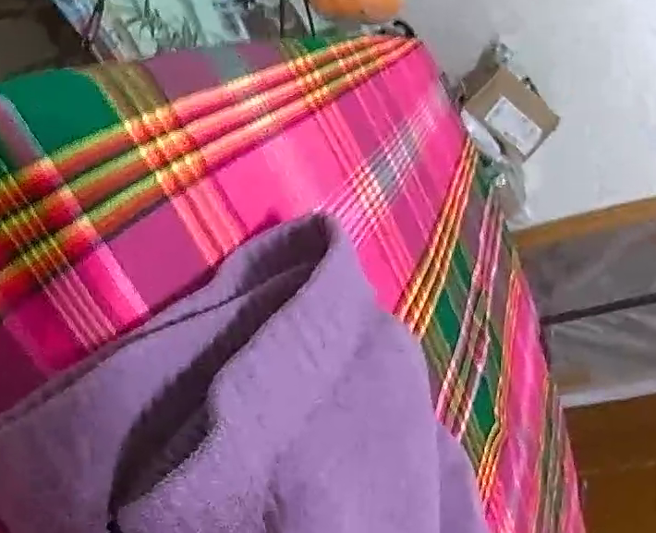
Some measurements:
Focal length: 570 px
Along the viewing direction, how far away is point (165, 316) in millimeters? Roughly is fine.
156
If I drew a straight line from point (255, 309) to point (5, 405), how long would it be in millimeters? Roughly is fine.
79
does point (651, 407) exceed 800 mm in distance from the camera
Yep
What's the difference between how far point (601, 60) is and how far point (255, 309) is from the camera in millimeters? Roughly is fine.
1086
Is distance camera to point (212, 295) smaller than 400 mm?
Yep
